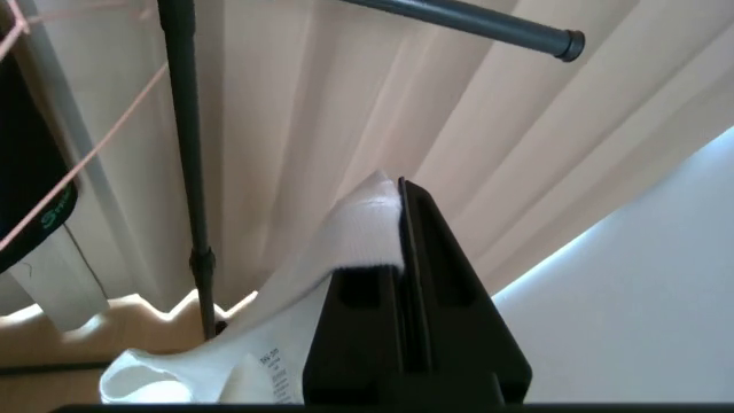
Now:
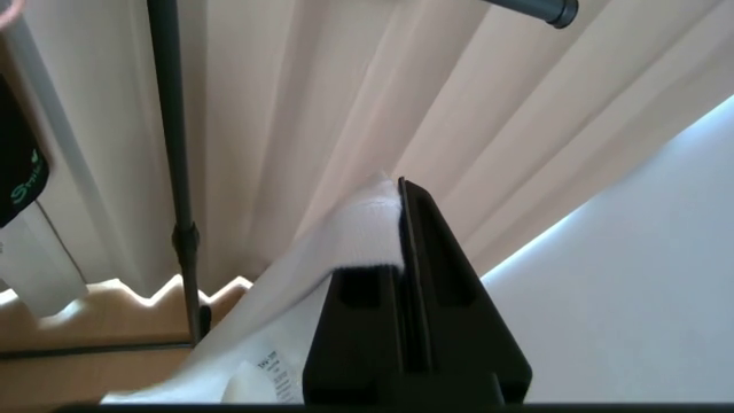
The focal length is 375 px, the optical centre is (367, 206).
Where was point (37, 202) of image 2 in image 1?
[63, 224]
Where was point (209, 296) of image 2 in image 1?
[225, 311]
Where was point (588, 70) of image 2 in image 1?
[603, 84]
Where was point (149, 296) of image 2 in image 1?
[168, 311]
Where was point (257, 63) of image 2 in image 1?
[272, 86]
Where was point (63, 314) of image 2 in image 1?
[86, 329]
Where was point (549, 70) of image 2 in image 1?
[563, 85]
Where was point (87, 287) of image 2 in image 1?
[108, 302]
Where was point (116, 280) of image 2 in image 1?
[136, 295]
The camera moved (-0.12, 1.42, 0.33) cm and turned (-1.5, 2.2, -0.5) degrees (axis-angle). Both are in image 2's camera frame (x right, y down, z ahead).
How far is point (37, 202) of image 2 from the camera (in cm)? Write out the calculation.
Same point in image 1: (63, 224)
Lens distortion: too large to triangulate
Depth ≈ 74.9 cm
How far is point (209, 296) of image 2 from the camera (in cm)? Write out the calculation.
Same point in image 1: (225, 311)
Lens distortion: small
Corrected for the turn = (225, 311) rotated by (1.5, -2.2, 0.5) degrees = (208, 301)
Parallax in y = 301 - 296 = 5 px, too small to triangulate
Depth ≈ 121.0 cm
